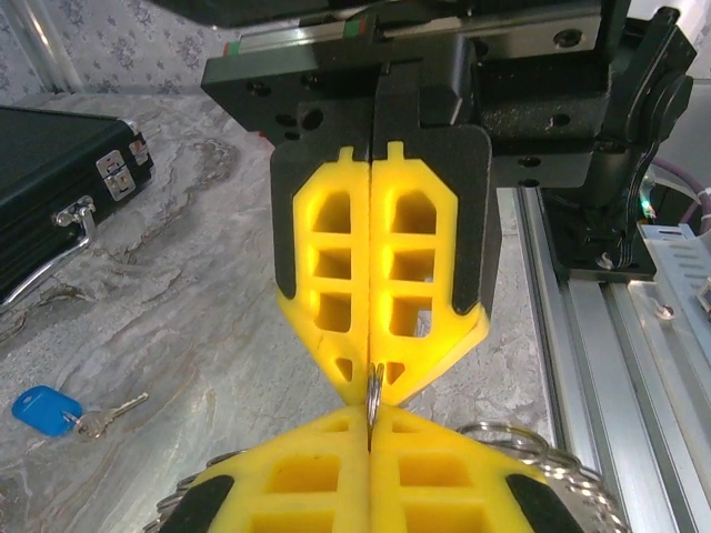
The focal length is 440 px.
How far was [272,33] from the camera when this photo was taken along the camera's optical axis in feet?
0.369

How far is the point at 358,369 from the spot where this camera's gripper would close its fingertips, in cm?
1.5

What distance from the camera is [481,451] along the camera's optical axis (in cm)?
7.0

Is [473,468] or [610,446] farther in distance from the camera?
[610,446]

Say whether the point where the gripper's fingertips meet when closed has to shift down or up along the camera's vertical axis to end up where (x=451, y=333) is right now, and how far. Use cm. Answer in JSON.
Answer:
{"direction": "up", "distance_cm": 2.1}

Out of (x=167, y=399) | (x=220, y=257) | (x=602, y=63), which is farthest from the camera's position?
(x=220, y=257)

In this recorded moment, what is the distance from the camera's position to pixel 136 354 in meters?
0.290

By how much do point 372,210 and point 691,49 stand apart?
1.012 ft

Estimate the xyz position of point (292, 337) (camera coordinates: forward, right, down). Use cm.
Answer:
(29.5, -4.6, 4.7)

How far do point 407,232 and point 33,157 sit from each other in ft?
1.284

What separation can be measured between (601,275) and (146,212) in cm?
39.7

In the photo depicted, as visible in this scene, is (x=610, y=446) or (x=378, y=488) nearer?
(x=378, y=488)

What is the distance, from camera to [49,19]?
678 millimetres

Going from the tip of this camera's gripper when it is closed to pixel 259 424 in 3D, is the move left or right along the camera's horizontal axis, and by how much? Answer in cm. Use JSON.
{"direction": "left", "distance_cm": 6.0}

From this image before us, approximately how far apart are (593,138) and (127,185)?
40.4cm

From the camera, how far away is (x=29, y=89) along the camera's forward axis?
27.38 inches

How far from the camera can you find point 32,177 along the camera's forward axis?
1.104 ft

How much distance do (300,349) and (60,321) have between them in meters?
0.182

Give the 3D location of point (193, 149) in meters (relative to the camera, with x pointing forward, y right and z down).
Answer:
(0.501, -0.193, -0.136)

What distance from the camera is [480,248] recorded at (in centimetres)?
9.2

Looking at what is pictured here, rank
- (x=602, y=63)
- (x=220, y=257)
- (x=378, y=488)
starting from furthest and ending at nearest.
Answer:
1. (x=220, y=257)
2. (x=602, y=63)
3. (x=378, y=488)

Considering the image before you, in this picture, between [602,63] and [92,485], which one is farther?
[92,485]

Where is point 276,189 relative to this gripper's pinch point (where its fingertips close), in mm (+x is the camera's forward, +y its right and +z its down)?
(15, -22, -54)

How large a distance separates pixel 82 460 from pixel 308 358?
136 millimetres

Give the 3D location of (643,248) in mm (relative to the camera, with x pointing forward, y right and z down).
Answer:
(331, 217, -15)

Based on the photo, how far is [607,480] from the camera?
21.9cm

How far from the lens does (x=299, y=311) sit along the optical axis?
0.109 meters
